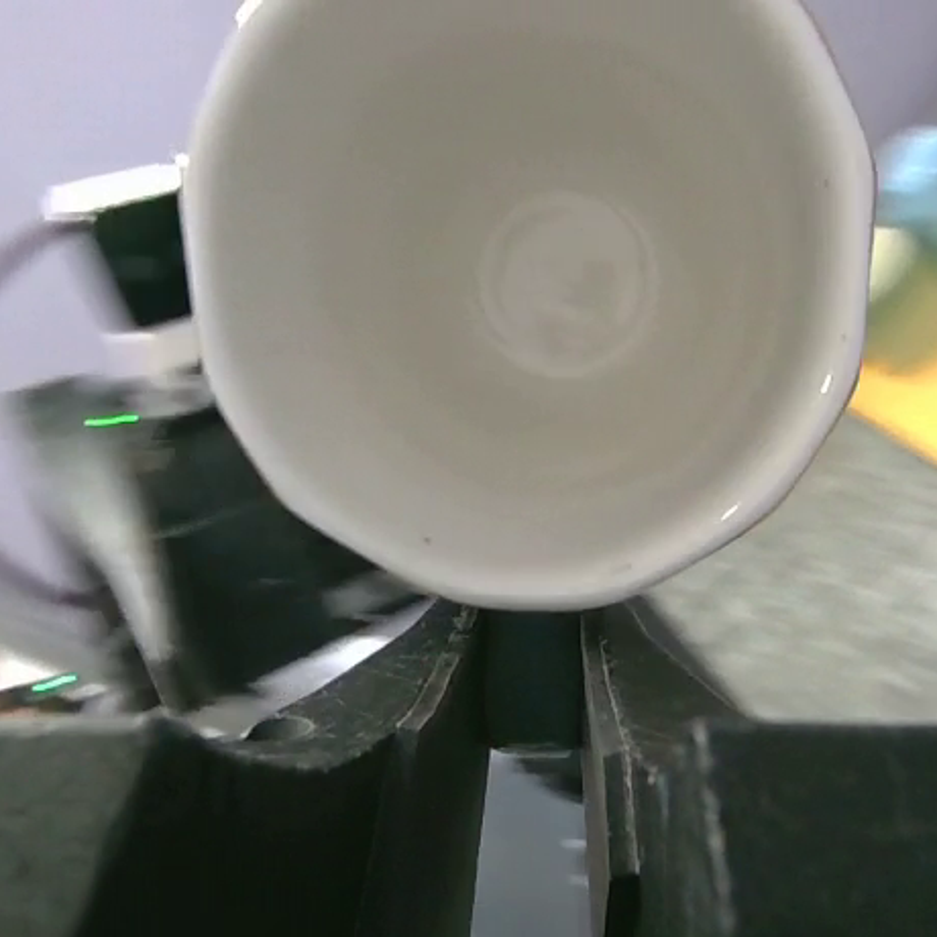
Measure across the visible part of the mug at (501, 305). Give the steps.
True span ≈ 8.8 cm
Opposite edges: (194, 305), (864, 305)
Apparent span = 864 - 194 = 670 px
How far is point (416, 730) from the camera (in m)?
0.076
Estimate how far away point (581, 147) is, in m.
0.118
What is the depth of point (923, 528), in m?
0.561
